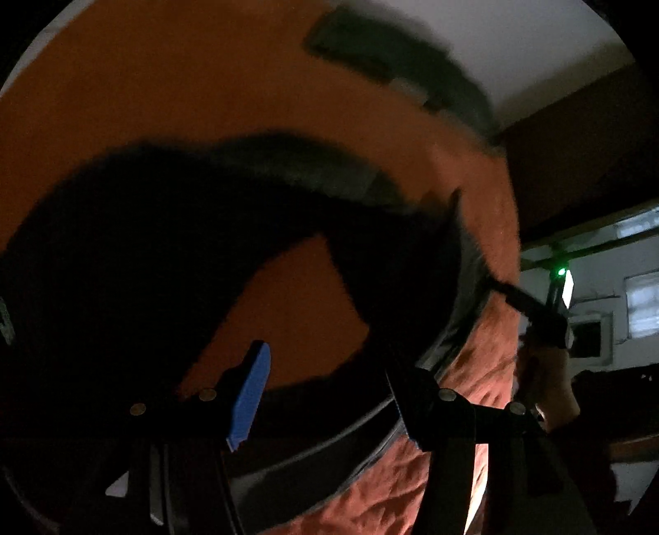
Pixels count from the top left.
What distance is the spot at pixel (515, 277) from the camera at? 43.0 cm
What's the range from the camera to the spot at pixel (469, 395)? 36.8 cm
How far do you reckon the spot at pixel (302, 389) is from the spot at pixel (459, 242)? 30.9 cm
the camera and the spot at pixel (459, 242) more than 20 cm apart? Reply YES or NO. YES
